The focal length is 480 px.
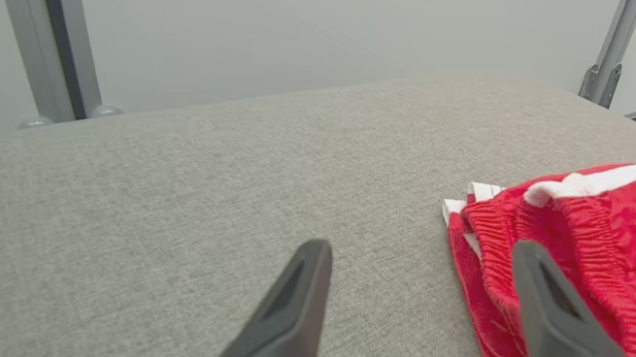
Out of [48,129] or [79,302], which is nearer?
[79,302]

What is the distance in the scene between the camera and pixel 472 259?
19.4cm

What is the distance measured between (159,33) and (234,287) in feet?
1.64

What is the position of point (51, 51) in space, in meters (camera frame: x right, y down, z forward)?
(-0.273, -0.132, 0.587)

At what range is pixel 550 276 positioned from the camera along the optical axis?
0.272 feet

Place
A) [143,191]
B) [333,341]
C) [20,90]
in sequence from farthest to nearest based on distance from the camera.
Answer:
[20,90]
[143,191]
[333,341]

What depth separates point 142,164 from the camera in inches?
10.75

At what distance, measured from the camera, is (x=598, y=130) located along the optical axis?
13.30 inches

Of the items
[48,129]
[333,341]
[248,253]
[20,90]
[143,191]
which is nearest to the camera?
[333,341]

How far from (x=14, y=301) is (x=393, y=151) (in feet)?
0.62

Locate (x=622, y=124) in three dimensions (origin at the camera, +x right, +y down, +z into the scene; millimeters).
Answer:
(250, -48, 355)

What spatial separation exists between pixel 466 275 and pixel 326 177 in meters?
0.10

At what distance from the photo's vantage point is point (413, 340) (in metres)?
0.17

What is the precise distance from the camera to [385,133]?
309mm

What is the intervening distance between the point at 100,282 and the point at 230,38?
50.8cm

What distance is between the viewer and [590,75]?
1013 millimetres

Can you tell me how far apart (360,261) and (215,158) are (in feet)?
0.36

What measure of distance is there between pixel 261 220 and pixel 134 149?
9.6 cm

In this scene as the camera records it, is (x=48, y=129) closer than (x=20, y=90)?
Yes

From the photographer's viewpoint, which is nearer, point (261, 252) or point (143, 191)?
point (261, 252)

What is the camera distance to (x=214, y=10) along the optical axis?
0.63 metres

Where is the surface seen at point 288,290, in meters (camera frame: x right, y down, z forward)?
(-0.005, 0.021, 0.089)

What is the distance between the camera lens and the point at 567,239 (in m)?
0.19
